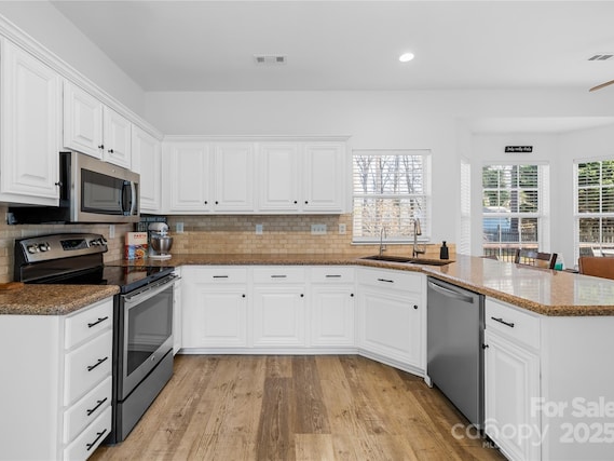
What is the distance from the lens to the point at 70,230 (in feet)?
8.64

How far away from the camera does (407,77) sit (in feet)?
11.8

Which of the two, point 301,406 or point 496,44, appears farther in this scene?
point 496,44

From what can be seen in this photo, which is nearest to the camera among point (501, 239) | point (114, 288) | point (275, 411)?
point (114, 288)

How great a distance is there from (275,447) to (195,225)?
255 centimetres

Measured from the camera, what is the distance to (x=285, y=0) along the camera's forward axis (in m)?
2.36

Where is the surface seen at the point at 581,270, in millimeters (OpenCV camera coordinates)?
(3119, 455, 4108)

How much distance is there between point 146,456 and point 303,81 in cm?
339

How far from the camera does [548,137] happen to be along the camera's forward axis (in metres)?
5.00

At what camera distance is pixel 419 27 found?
271cm

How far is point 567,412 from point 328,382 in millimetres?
1575

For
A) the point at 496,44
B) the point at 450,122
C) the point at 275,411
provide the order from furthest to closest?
1. the point at 450,122
2. the point at 496,44
3. the point at 275,411

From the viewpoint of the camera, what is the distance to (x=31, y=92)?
5.64ft

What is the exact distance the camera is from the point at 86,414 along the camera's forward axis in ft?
5.52

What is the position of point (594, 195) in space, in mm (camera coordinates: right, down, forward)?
(3814, -460, 4801)

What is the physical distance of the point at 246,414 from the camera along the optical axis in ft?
7.49

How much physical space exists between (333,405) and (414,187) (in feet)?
8.36

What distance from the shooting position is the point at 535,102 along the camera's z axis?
404cm

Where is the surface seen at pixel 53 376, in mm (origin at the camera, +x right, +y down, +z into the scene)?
(-1093, 627, 1482)

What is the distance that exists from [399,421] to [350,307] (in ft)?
3.88

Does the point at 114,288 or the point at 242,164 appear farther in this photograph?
the point at 242,164

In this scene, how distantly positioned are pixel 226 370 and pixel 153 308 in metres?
0.91

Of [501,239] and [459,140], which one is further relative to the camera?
[501,239]
